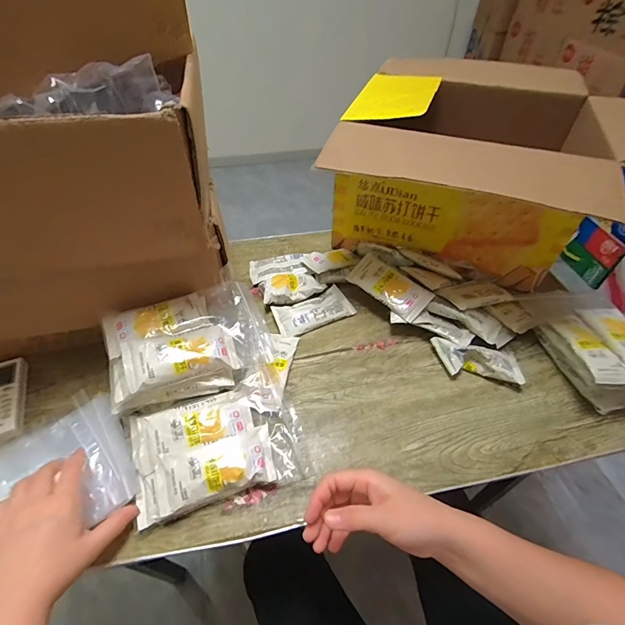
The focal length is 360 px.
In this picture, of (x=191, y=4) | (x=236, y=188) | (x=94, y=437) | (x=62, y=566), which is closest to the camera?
(x=62, y=566)

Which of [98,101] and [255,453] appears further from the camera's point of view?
[255,453]

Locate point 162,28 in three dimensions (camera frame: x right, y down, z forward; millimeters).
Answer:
(-171, -323, 411)

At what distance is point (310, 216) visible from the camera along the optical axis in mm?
2262

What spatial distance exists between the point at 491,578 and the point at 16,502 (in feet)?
1.54

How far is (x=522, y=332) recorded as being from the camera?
0.59 meters

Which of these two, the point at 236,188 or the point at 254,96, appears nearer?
the point at 254,96

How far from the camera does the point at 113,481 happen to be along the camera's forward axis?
432mm

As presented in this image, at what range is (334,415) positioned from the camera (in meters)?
0.51

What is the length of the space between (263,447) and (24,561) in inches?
9.47

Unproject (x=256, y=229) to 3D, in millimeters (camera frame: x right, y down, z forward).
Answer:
(-301, -448, 1959)

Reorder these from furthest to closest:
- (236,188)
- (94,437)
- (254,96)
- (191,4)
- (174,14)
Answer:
(236,188)
(254,96)
(191,4)
(94,437)
(174,14)

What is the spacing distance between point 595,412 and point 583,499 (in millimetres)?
847

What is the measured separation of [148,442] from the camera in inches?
17.35

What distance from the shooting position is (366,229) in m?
0.70

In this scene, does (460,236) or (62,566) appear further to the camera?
(460,236)

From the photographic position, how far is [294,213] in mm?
2270

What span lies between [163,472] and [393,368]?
1.132 feet

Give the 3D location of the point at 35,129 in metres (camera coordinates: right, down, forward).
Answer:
(-0.244, -0.161, 0.317)

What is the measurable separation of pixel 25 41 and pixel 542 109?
0.76m

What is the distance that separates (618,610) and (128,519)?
1.567 feet

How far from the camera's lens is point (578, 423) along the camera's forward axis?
1.627ft

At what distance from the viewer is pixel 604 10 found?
1.65 meters
